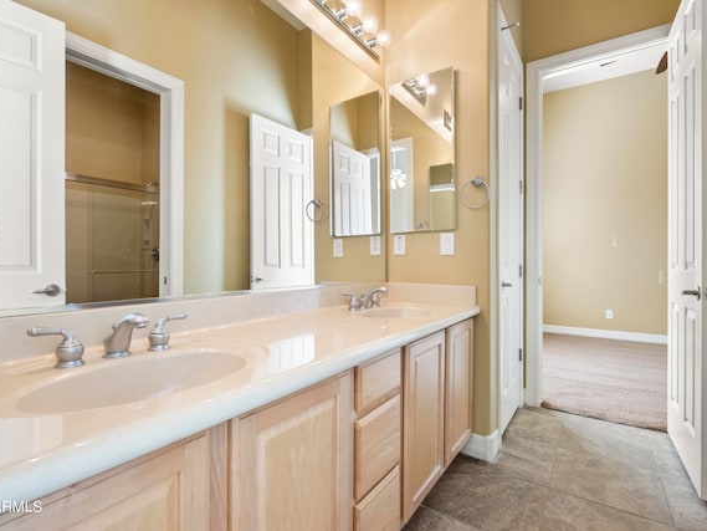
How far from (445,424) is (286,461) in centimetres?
99

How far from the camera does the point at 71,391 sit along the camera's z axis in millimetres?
760

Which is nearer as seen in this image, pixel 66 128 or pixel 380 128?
pixel 66 128

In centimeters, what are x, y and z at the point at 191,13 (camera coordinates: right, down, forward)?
(-53, -83, 119)

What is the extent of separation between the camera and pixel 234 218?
132 centimetres

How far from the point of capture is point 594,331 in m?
4.67

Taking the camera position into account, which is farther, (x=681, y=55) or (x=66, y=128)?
(x=681, y=55)

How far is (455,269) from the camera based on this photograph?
1995mm

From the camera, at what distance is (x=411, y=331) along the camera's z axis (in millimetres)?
1245

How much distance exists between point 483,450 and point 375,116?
195cm

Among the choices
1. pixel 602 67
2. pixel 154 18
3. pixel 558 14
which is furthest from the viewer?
pixel 602 67

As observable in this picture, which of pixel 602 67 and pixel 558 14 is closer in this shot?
pixel 558 14

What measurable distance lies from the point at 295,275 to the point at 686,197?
72.6 inches

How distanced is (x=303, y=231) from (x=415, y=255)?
76 cm

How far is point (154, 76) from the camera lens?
1.10m

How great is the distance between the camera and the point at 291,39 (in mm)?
1570

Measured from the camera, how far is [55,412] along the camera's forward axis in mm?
713

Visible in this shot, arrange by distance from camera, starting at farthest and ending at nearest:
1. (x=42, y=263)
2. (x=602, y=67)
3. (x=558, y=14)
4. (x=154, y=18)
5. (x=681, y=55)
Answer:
(x=602, y=67), (x=558, y=14), (x=681, y=55), (x=154, y=18), (x=42, y=263)

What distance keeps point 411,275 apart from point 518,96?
57.4 inches

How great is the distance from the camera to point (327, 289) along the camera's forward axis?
1.82 metres

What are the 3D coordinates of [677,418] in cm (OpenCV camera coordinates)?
(164, 77, 186)

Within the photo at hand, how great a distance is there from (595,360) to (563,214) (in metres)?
2.04

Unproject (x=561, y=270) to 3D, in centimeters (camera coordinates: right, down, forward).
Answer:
(275, 6, 488)
